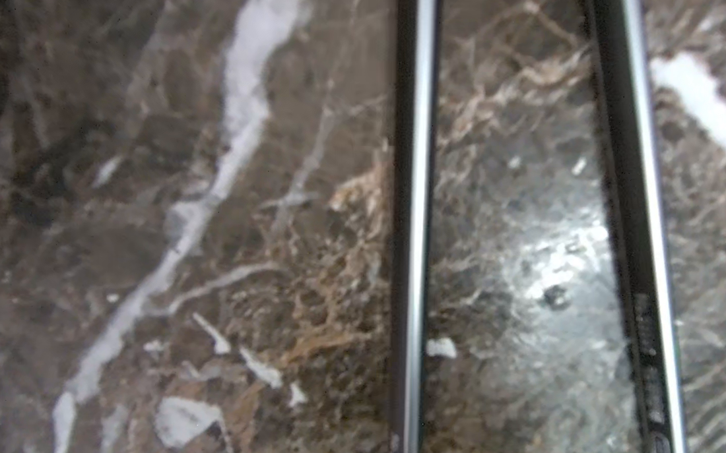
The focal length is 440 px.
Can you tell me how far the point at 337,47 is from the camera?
2.82 inches

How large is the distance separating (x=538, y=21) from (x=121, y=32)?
0.209 ft

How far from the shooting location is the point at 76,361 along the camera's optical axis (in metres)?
0.086

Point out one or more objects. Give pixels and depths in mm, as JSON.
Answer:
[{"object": "thin black pencil", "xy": [411, 213], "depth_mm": 74}]

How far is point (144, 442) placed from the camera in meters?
0.089

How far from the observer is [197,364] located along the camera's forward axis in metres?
0.084

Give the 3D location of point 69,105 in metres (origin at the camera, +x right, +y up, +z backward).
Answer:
(-0.046, 0.018, -0.077)

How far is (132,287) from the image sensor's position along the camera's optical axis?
3.25 inches

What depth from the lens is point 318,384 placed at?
0.083 m

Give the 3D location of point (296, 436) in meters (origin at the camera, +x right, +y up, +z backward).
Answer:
(-0.013, -0.039, -0.085)

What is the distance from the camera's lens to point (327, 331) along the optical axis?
81mm

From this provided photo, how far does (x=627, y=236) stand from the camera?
0.071m

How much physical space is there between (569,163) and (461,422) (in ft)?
0.160

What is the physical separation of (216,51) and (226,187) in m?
0.020
